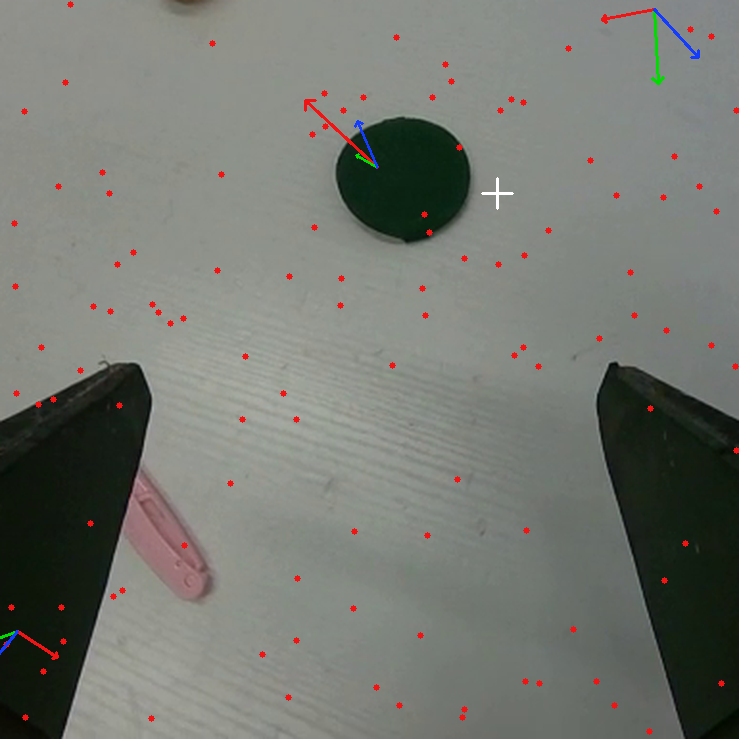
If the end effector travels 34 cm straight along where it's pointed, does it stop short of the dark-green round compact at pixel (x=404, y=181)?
No
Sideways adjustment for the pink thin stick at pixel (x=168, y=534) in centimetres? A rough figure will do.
7 to the left
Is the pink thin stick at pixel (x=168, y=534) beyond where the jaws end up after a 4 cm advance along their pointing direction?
No
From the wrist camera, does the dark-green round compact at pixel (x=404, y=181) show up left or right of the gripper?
right
